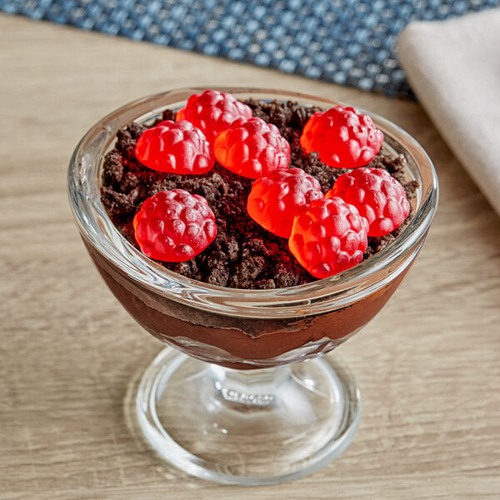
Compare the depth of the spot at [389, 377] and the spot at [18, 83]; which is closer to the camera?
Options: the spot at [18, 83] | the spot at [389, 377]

the spot at [389, 377]

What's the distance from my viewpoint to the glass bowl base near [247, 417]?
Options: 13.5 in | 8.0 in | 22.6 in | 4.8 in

13.5 in

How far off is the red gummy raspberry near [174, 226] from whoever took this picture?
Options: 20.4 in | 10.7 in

10.7 in

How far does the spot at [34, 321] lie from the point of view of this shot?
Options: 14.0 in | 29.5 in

14.0 in

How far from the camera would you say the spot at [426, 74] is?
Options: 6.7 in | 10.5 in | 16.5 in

16.5 in

